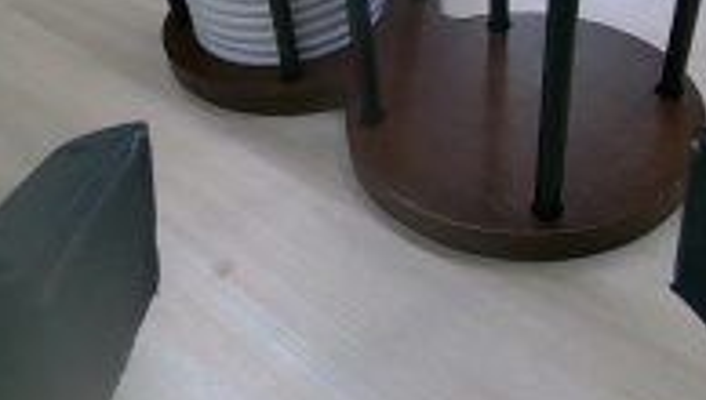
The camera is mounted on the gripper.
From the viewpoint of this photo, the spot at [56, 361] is 3 in away.
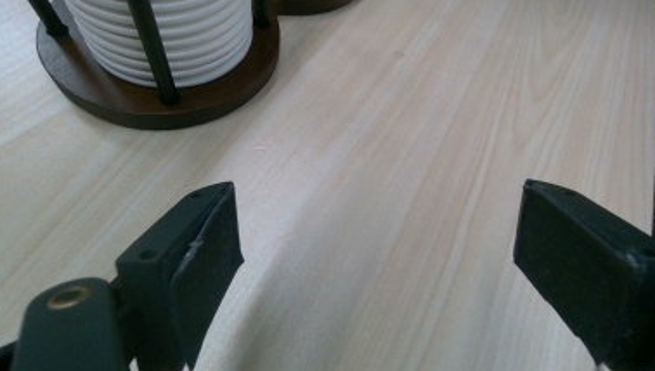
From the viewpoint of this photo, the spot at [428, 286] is 6 in away.
